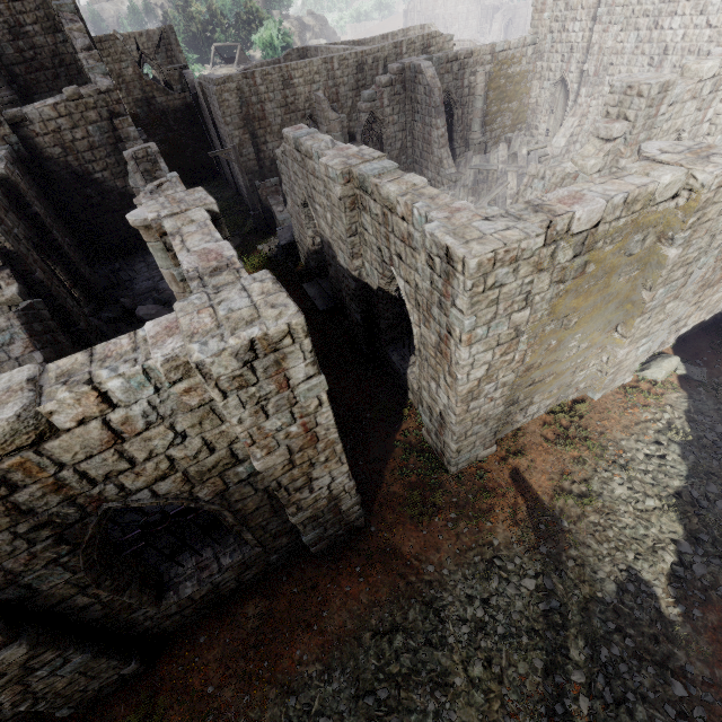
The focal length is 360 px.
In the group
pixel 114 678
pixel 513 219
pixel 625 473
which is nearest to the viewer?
pixel 513 219

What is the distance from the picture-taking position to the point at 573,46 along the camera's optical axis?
2166 centimetres

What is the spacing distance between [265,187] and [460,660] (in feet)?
74.0

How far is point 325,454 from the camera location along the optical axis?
5.92m

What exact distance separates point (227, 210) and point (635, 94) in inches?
936

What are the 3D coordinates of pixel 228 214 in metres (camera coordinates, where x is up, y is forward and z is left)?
(10.29, 25.44, 9.34)

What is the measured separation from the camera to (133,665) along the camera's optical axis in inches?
263

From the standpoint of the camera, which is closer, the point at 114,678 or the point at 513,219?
the point at 513,219

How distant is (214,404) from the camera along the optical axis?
15.2 feet

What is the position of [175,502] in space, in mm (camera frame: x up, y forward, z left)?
(-2105, 5367, 2759)

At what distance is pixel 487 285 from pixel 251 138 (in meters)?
23.2

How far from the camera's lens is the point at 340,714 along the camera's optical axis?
20.6 ft

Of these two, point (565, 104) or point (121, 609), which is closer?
point (121, 609)

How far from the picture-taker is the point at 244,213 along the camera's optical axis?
2489 centimetres

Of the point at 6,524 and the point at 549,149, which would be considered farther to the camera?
the point at 549,149

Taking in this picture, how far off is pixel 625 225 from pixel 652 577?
668 cm

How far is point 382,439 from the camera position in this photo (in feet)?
33.7

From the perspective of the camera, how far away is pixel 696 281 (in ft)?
29.7

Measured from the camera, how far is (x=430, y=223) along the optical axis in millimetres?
5758

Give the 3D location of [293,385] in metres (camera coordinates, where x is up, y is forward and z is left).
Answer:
(-0.31, 4.66, 0.87)

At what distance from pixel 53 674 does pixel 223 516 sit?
3353 millimetres

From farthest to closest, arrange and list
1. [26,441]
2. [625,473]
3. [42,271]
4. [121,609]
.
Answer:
[42,271] → [625,473] → [121,609] → [26,441]

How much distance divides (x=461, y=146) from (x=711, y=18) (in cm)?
1247
